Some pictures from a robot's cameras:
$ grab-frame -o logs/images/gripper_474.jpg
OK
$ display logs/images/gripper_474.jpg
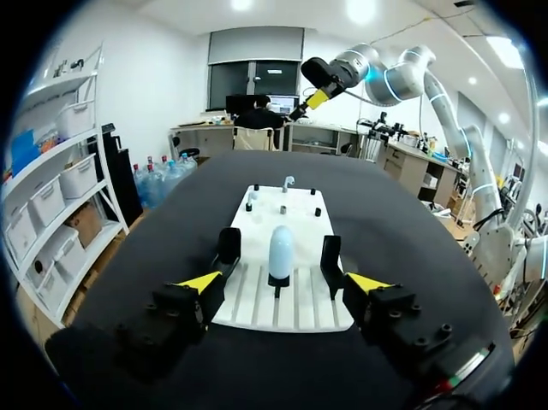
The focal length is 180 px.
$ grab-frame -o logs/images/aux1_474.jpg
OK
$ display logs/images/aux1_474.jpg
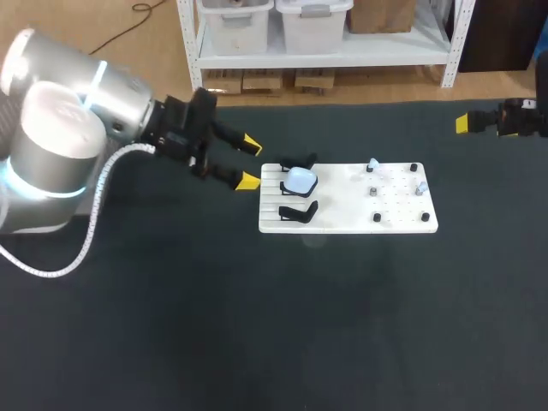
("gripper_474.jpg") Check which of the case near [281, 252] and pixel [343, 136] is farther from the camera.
pixel [343, 136]
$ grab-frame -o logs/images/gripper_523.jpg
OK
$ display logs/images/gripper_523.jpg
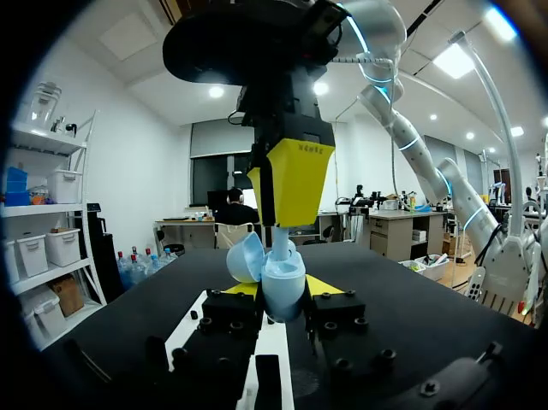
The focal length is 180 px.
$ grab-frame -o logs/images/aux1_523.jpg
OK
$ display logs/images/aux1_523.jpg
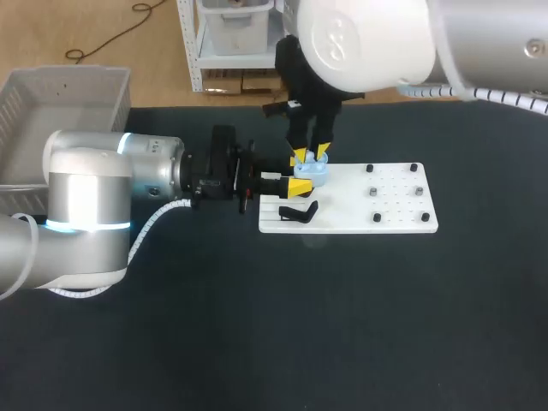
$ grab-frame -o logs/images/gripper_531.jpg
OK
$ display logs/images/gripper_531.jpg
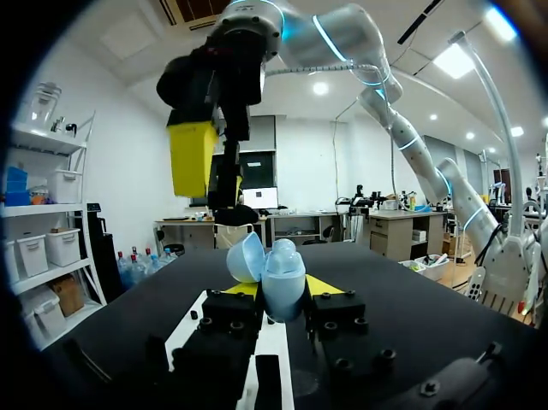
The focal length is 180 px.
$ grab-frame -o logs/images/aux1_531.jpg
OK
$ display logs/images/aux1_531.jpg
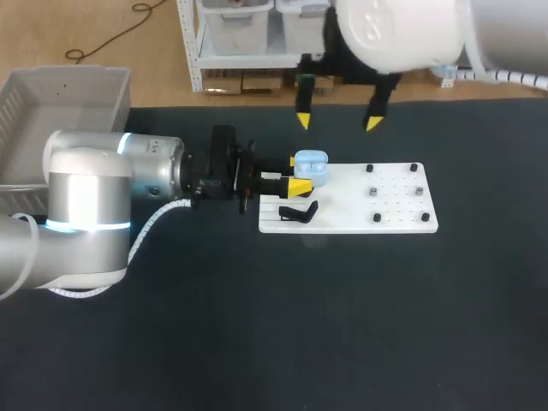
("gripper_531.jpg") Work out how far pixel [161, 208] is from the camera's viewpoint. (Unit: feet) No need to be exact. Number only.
8
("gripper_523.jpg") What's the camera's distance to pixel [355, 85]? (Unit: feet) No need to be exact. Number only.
6
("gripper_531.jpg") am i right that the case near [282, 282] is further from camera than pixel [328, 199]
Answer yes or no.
no
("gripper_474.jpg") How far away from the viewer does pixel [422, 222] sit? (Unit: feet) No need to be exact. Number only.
1
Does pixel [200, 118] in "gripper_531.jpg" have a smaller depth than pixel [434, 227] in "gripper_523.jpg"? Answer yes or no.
yes
